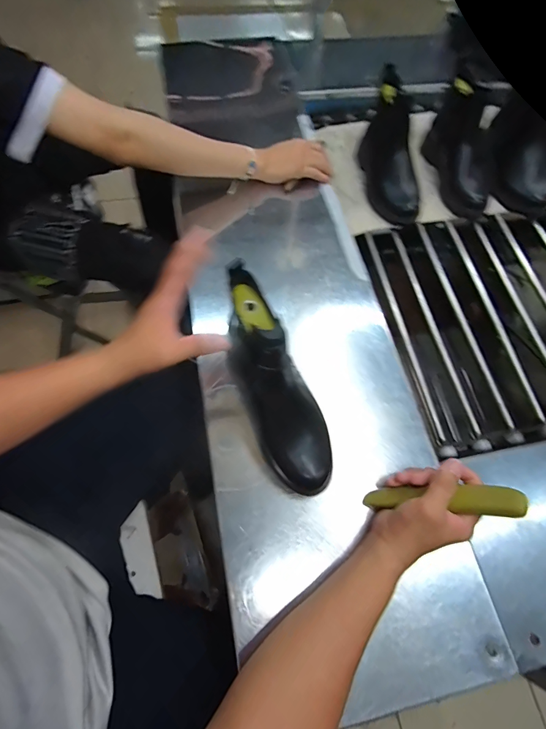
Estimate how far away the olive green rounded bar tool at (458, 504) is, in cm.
39.2
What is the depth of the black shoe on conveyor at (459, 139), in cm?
69.7
